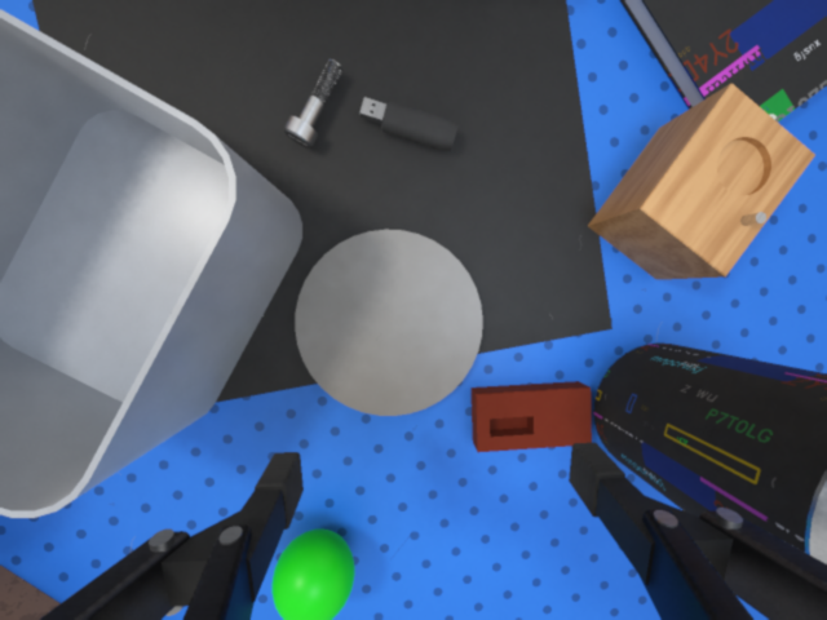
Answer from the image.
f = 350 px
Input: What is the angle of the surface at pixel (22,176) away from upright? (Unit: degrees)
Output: 0
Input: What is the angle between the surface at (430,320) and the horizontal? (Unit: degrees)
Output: 0
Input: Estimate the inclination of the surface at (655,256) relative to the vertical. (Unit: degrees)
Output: 0
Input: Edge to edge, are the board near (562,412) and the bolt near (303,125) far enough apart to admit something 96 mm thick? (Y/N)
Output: Y
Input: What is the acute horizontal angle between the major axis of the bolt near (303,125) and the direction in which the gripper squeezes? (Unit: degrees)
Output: 61
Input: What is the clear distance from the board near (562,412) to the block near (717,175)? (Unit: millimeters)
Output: 72
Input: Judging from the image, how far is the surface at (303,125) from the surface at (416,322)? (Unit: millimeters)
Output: 112
